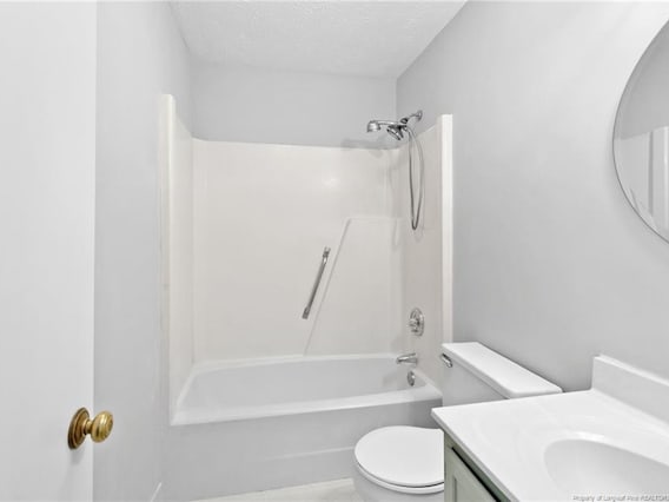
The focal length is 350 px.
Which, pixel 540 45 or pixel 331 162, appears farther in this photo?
pixel 331 162

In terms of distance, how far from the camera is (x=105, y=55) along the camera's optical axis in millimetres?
1044

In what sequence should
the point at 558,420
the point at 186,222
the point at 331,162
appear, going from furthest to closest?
the point at 331,162
the point at 186,222
the point at 558,420

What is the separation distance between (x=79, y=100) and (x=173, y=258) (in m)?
1.26

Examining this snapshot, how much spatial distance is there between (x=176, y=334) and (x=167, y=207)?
64cm

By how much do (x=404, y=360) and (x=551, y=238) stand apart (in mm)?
1239

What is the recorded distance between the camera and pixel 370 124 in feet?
7.38

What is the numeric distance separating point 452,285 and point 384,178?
1.08 metres

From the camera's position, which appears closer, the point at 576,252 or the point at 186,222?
the point at 576,252

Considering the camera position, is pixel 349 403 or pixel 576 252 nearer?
pixel 576 252

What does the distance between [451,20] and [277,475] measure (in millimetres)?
2541

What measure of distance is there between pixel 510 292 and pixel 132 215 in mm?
1525

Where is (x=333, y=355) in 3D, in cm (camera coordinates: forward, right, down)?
(257, -1, 76)

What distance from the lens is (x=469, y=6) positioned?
1.76m

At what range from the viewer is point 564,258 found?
1.24 meters

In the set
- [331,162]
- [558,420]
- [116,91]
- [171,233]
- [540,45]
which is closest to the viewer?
[558,420]

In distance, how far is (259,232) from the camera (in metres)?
2.46

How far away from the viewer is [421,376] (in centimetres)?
215

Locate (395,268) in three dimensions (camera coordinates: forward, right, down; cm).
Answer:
(263, 45, 13)

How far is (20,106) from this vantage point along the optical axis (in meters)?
0.45

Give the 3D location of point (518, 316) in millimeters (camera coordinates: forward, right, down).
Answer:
(1441, 737, 262)

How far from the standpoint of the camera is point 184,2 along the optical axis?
1.74 meters

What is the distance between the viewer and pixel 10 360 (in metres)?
0.43
